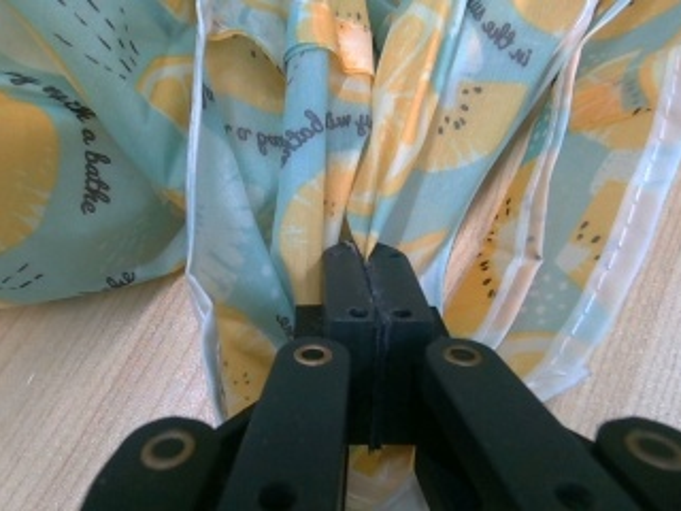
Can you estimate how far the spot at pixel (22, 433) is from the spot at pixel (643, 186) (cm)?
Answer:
The distance is about 16.9 centimeters.
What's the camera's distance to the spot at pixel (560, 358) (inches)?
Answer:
Depth: 4.3 inches.
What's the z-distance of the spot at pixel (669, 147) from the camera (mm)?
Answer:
Somewhere near 129 millimeters.
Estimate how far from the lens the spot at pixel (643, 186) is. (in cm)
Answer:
Close to 12.6 centimeters.
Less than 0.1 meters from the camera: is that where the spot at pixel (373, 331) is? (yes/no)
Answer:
Yes
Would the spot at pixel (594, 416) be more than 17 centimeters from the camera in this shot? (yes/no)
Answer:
No
